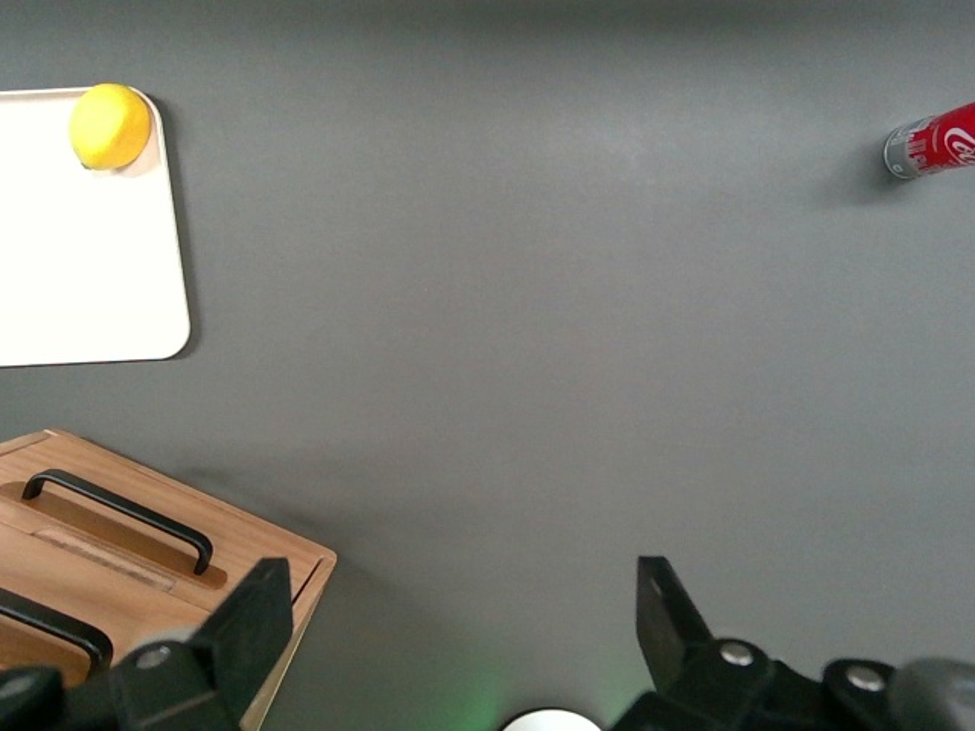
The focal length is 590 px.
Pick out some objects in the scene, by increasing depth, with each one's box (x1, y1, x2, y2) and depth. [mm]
wooden drawer box: [0, 431, 337, 729], 426 mm
red soda can: [884, 104, 975, 180], 517 mm
yellow lemon: [69, 84, 151, 171], 528 mm
white tray: [0, 88, 190, 367], 591 mm

